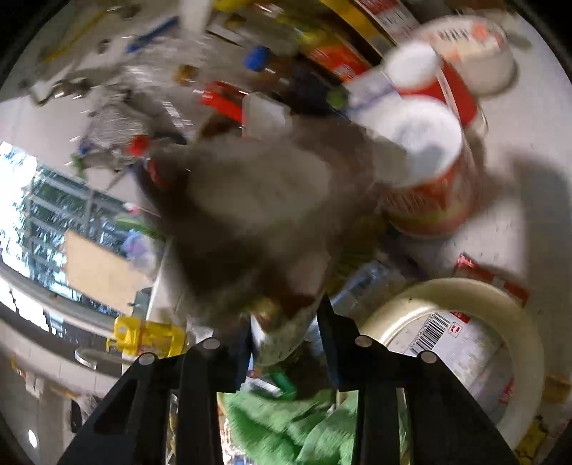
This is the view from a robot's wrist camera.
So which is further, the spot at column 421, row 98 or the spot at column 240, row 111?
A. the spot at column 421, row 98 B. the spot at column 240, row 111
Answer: B
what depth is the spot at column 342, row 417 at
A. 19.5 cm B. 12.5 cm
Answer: B
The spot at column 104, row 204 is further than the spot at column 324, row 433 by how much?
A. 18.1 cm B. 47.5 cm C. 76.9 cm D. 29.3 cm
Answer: B
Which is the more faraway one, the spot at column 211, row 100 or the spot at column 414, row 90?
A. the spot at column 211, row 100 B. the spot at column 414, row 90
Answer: A
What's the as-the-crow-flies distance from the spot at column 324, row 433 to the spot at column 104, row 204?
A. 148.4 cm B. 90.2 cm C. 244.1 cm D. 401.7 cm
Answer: B
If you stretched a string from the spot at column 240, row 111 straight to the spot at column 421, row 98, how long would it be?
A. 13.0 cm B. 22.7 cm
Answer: B
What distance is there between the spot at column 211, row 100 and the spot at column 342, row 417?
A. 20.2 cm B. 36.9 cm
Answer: B
